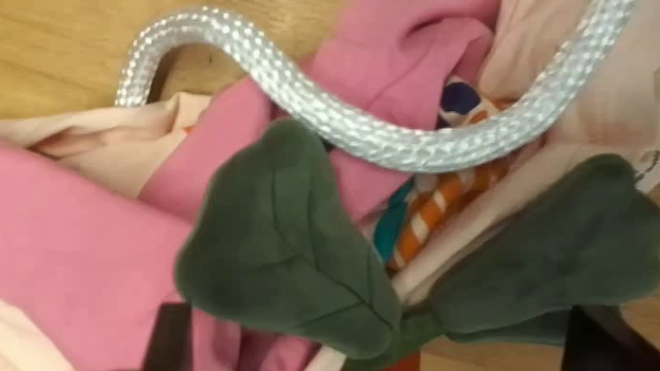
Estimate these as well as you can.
* **pixel (180, 292) distance to camera:** 21.2 centimeters.
* **sensor-to-pixel (269, 105) distance:** 23.4 centimeters.
* **pixel (586, 37) distance to camera:** 24.1 centimeters.
